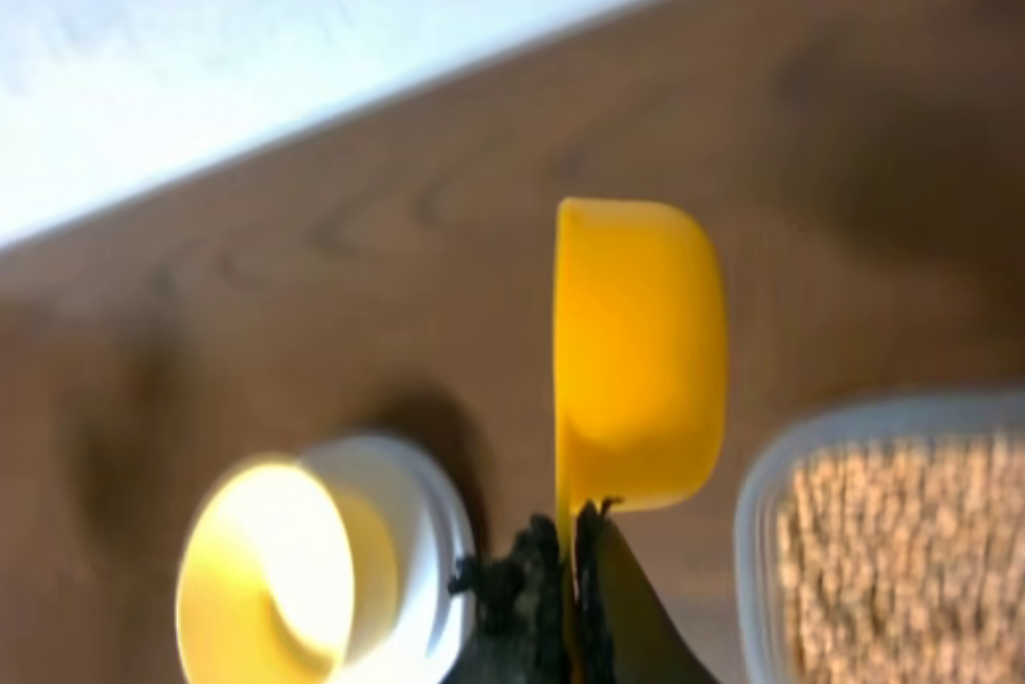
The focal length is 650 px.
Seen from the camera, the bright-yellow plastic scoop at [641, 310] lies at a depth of 10.2 centimeters.
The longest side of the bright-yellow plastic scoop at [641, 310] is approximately 5.3 centimeters.
